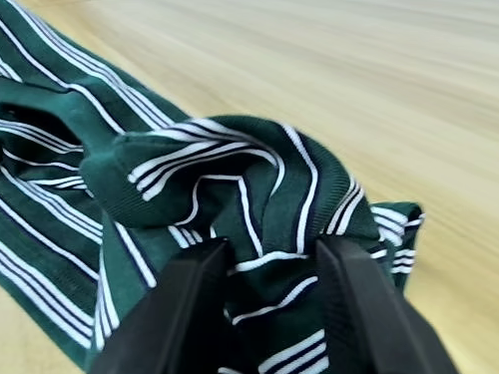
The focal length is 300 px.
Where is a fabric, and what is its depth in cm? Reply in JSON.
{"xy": [93, 180], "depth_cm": 10.6}
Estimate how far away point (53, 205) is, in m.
0.150
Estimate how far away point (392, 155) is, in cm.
19.8
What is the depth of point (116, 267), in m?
0.110
